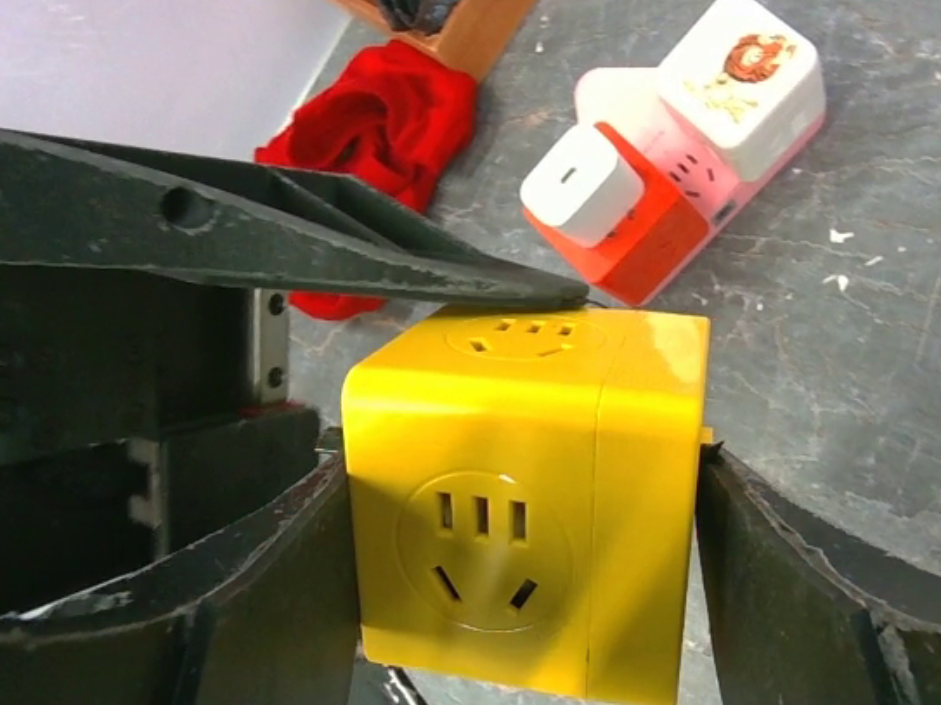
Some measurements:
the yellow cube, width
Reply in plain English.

Close to 56 mm.

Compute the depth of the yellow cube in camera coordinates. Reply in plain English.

117 mm.

